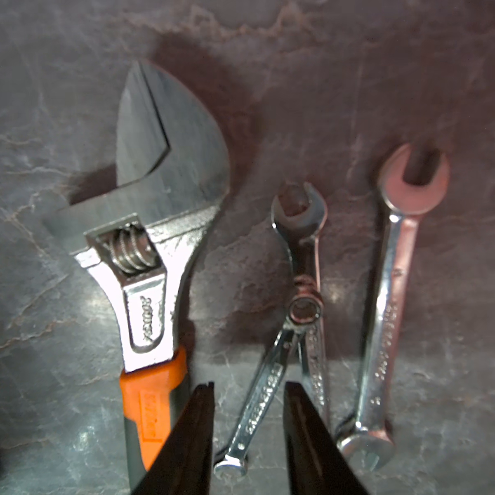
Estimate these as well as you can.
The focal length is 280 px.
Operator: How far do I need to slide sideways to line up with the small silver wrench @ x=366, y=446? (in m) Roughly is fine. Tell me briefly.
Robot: Estimate: 0.05 metres to the right.
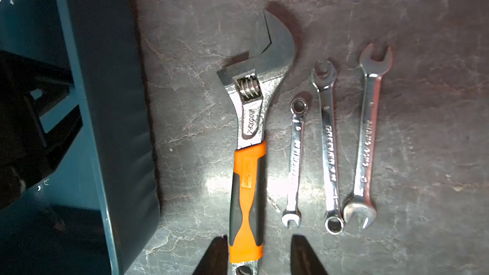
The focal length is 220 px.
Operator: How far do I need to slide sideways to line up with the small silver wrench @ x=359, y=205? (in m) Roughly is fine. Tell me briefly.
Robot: Estimate: 0.07 metres to the right.
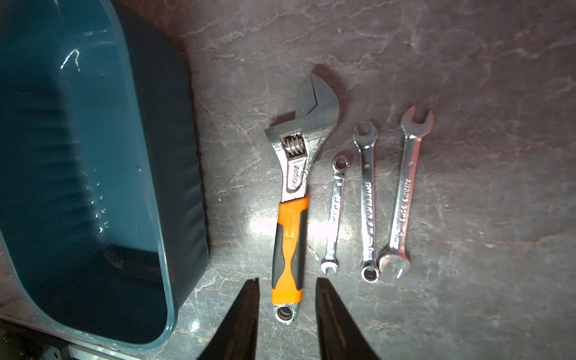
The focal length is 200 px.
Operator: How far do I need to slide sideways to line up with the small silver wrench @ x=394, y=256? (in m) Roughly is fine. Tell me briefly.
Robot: Estimate: 0.09 metres to the right.
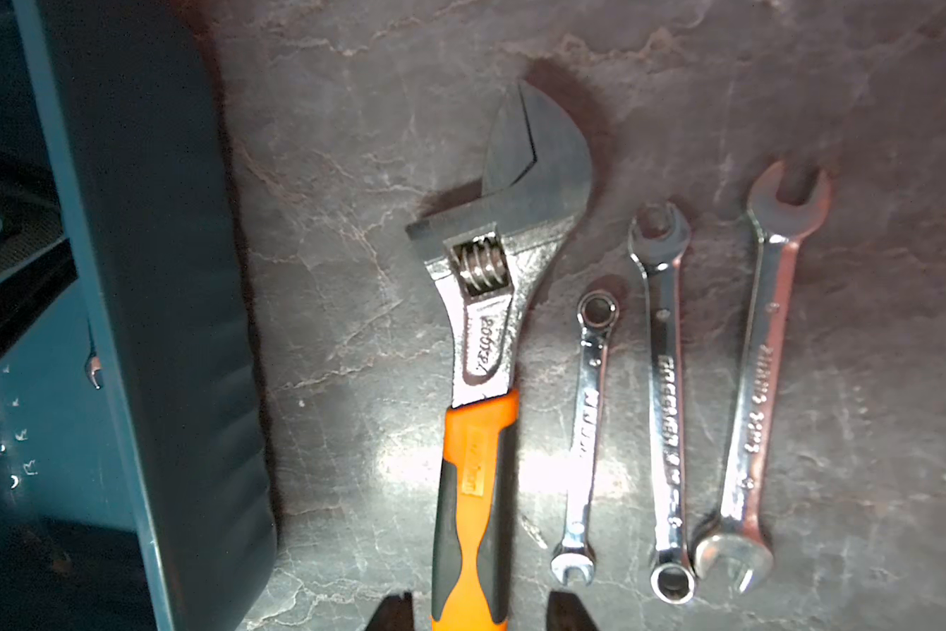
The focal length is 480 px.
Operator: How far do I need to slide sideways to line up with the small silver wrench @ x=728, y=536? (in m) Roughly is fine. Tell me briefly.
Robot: Estimate: 0.08 metres to the right.
